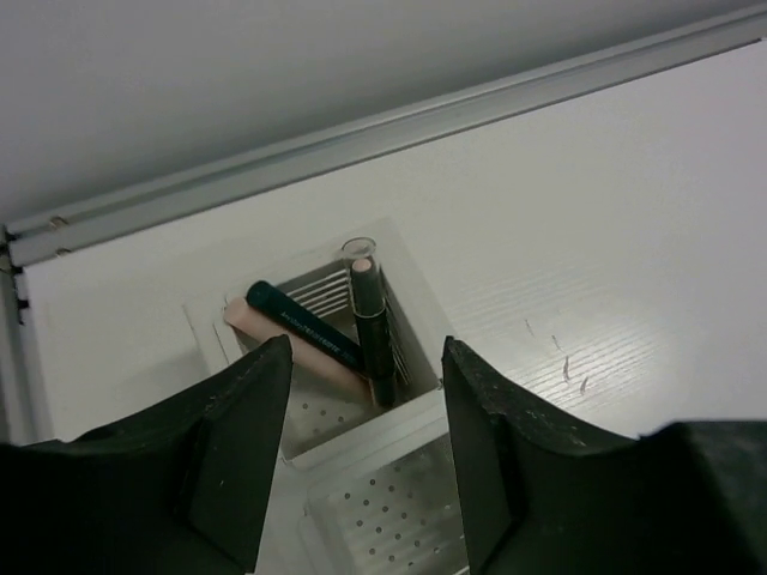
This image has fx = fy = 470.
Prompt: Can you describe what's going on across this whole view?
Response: Two dark gripper fingers reach in from the bottom of the view over a pale, open bin with slotted sides. Inside it are a pinkish stick, a dark green stick and a dark tube-like item, and another pale container with a perforated bottom sits just in front. The bins rest on a white surface with a long grey strip running along the back.

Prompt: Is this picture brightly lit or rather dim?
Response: It's rather dim, with the gripper's fingers showing up almost black.

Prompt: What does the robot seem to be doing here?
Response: Reaching toward stick-like items in a bin

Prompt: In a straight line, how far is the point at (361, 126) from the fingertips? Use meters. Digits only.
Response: 0.315

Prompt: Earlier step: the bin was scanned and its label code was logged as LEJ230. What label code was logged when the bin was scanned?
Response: The label code logged for the bin was LEJ230.

